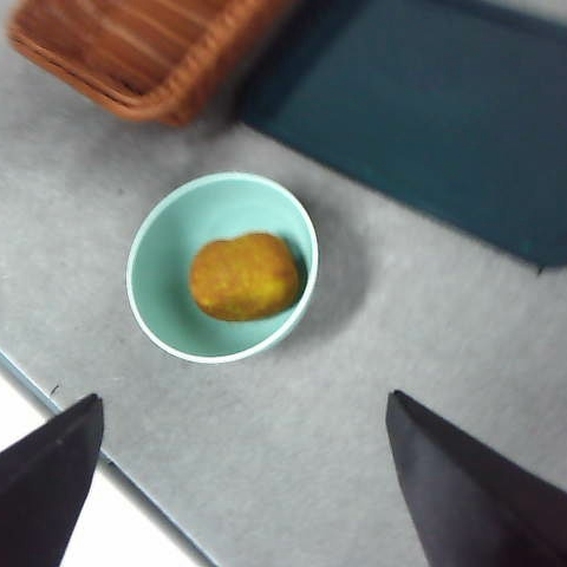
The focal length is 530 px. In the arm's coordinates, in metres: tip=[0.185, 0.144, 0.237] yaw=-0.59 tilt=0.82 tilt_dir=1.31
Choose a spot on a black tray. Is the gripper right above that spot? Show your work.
Black tray: pixel (447, 131)
Spot straight below the gripper: (362, 467)
Gap right in the picture ≈ 0.072 m
Gap up in the picture ≈ 0.208 m
Picture right, in the arm's axes = (cos(yaw), sin(yaw)) = (cos(-0.59), sin(-0.59)) = (0.831, -0.556)
Picture up, in the arm's axes = (-sin(yaw), cos(yaw)) = (0.556, 0.831)
Move = gap right × picture right + gap up × picture up = 0.072 × (0.831, -0.556) + 0.208 × (0.556, 0.831) = (0.175, 0.133) m
Target = tip + move = (0.185, 0.144) + (0.175, 0.133) = (0.360, 0.277) m
Length of the move = √(0.175² + 0.133²) = 0.220 m
Lined up (within 0.02 m)? 0.220 ≥ 0.02, so no
